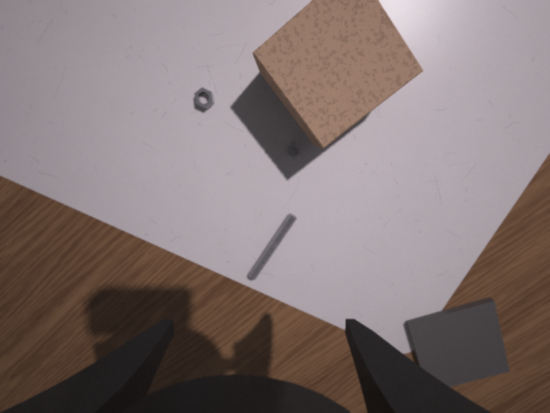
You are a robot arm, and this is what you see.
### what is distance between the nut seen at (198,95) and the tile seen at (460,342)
303 millimetres

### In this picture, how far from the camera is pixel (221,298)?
274 millimetres

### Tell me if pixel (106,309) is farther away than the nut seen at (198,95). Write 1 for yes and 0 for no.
1

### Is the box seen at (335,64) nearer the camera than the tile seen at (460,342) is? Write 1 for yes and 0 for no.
1

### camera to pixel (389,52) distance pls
173 millimetres

